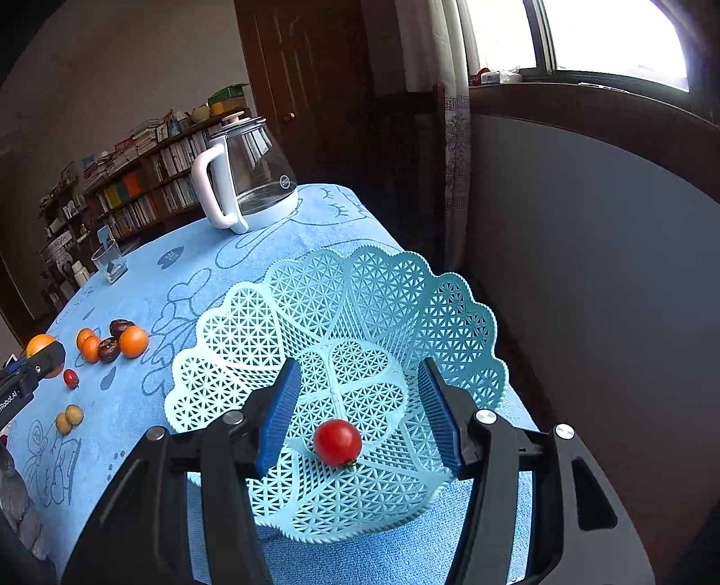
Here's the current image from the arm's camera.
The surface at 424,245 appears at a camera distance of 124.3 cm.
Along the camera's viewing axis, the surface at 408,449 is 14.3 cm out.
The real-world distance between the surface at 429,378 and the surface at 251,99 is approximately 199.5 cm.
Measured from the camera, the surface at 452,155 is 88.0 cm away.
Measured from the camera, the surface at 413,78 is 83.7 cm away.
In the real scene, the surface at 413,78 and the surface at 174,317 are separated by 113.7 cm, point to point.
